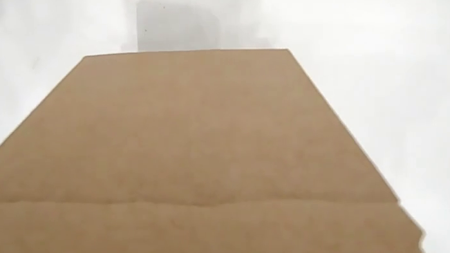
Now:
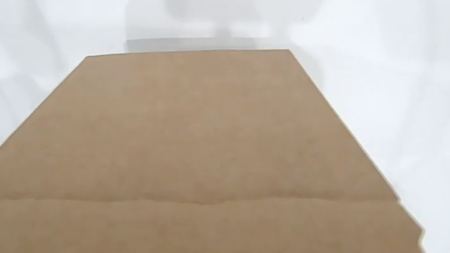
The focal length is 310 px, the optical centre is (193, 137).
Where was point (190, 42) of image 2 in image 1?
out of view
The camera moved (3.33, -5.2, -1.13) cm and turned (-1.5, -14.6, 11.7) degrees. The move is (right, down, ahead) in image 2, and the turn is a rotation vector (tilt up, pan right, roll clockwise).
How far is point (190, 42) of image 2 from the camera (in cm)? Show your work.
Match in image 1: out of view, so can't triangulate
Depth by eye ≈ 14.7 cm
